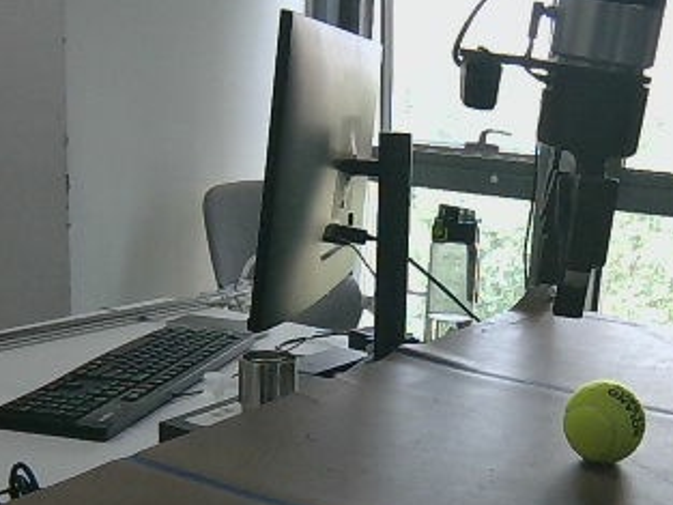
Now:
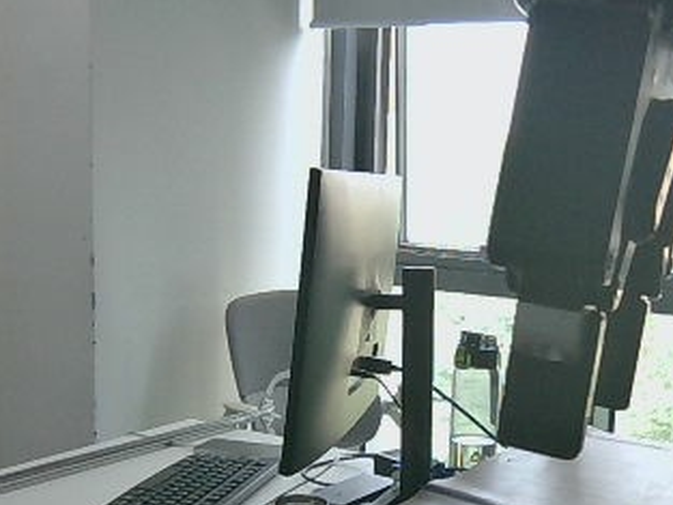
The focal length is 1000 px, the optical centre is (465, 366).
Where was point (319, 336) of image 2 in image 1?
[290, 197]
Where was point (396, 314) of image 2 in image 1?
[372, 183]
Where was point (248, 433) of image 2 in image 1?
[223, 311]
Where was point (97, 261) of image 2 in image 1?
[71, 141]
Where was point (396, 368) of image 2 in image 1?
[371, 237]
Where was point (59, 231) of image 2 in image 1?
[31, 109]
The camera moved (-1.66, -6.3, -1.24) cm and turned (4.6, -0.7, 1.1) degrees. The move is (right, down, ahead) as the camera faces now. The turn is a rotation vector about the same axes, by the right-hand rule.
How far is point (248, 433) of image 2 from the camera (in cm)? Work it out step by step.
Match in image 1: (223, 311)
Lens distortion: small
Corrected for the turn = (223, 311) rotated by (-4.6, 0.7, -1.1) degrees = (236, 396)
Parallax in y = 396 - 433 = -37 px
Pixels from centre = 396 - 366 = 30 px
Depth = (focal length × move down - pixels from centre × move ahead) / parallax = (1000 × (-6.3) - 30 × (-1.24)) / (-37) = (-6300 - (-37.2)) / (-37) = -6262.8 / (-37) = 169.3 cm
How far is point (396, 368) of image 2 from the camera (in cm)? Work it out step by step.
Match in image 1: (371, 237)
Lens distortion: small
Corrected for the turn = (371, 237) rotated by (-4.6, 0.7, -1.1) degrees = (382, 320)
Parallax in y = 320 - 368 = -48 px
Pixels from centre = 320 - 366 = -46 px
Depth = (focal length × move down - pixels from centre × move ahead) / parallax = (1000 × (-6.3) - (-46) × (-1.24)) / (-48) = (-6300 - 57.04) / (-48) = -6357.04 / (-48) = 132.4 cm
